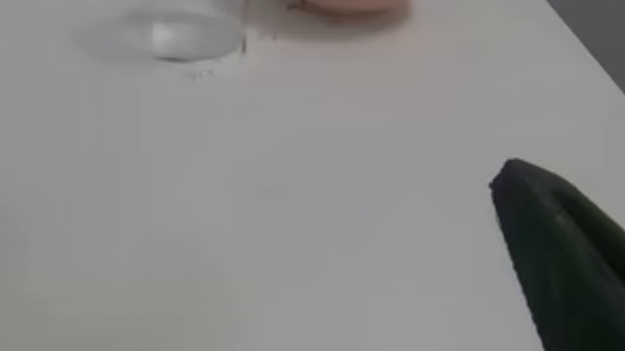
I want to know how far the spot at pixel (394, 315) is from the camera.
12 inches
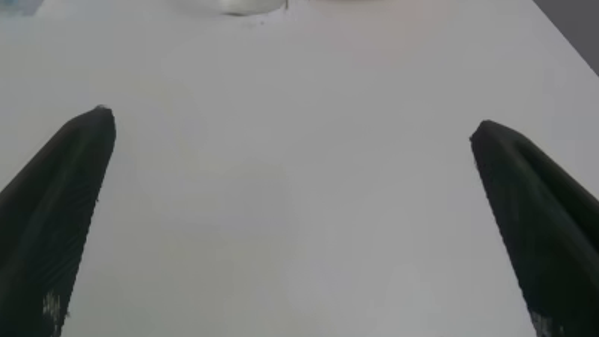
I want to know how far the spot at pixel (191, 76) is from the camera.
15 inches
